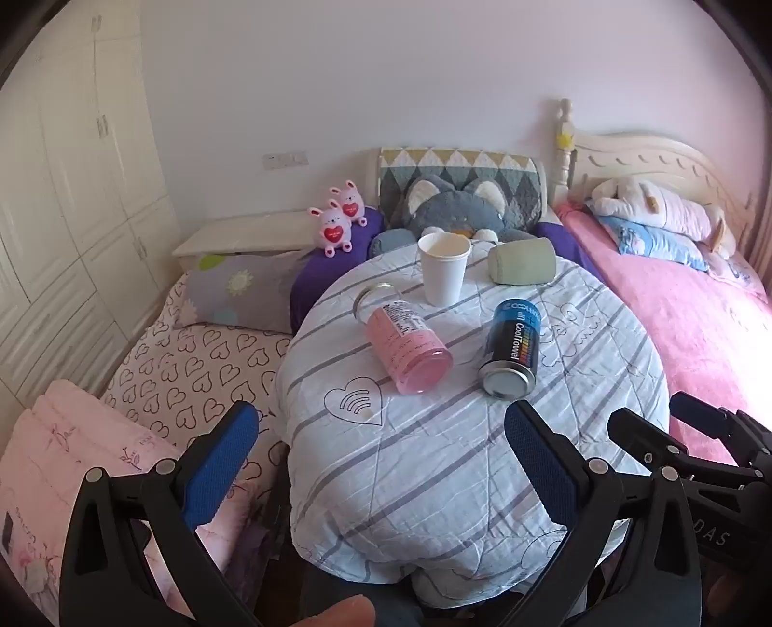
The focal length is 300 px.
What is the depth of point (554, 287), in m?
0.454
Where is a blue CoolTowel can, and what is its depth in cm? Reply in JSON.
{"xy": [507, 371], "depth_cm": 27.4}
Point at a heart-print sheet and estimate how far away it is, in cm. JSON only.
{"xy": [416, 486], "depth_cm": 24.0}
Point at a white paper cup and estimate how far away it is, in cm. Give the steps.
Position in the image: (438, 284)
Edge pixels: (442, 232), (453, 304)
Span in pixels = √((453 - 442)² + (304 - 232)²) = 73 px
True span ≈ 10.6 cm
Depth = focal length × true span / span in pixels = 300 × 10.6 / 73 = 43.6 cm
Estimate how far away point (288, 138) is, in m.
1.230
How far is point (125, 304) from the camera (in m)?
1.287
